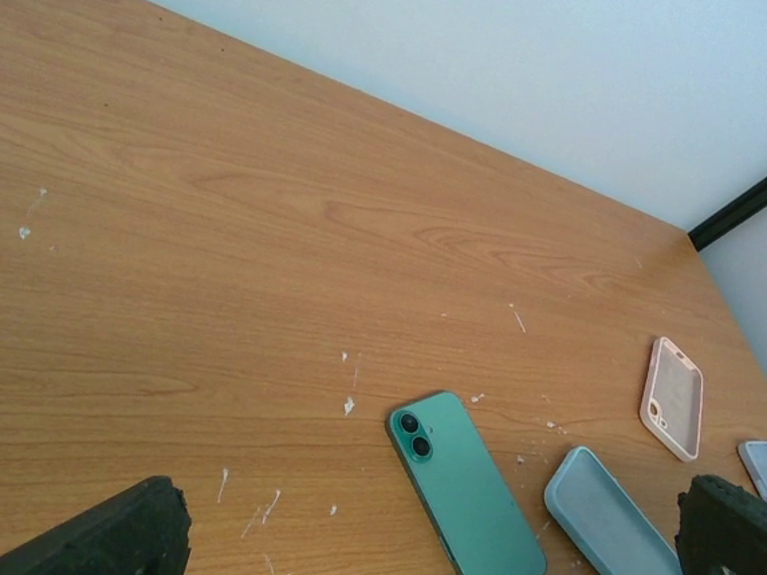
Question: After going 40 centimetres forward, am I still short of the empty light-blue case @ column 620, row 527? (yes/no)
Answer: no

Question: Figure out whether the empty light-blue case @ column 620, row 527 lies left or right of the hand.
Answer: right

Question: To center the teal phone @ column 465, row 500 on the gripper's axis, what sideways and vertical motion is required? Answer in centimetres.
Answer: 2.5 to the right; 19.6 down

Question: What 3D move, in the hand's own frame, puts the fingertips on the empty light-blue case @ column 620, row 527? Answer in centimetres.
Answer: 15.9 to the right; 27.1 down; 25.2 forward

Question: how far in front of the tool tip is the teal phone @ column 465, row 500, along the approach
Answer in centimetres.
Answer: 20.5

